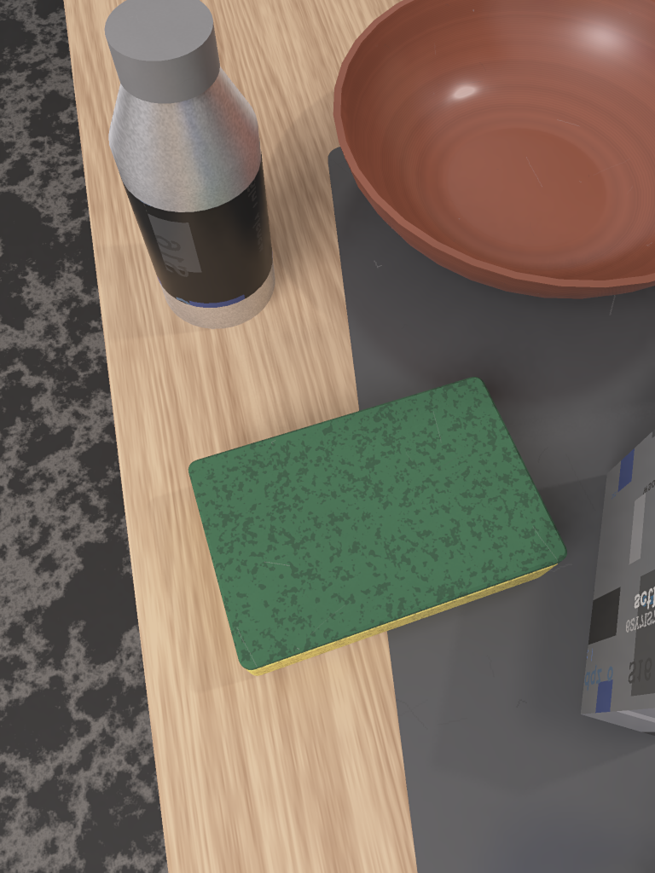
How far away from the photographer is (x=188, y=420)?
0.257 m

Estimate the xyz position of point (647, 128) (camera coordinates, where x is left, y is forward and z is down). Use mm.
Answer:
(-150, 306, -144)

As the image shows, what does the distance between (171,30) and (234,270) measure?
3.24 inches

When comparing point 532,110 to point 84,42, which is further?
point 84,42

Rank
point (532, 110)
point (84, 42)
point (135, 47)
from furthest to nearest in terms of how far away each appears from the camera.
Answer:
point (84, 42)
point (532, 110)
point (135, 47)

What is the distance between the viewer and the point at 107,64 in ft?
1.126

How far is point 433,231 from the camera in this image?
28.6 cm

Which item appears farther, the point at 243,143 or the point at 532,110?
the point at 532,110

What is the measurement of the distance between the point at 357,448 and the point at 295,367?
0.060 metres

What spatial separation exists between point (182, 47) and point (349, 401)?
0.133 m

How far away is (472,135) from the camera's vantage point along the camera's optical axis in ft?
1.037

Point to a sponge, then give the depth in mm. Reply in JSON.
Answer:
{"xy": [369, 523], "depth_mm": 211}

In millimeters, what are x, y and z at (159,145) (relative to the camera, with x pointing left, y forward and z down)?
(50, 196, -87)

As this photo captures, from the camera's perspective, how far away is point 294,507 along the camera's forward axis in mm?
213

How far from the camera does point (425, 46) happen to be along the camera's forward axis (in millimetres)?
308

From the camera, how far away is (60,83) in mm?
1667

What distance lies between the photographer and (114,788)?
101.0 centimetres

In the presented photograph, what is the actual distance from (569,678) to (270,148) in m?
0.265
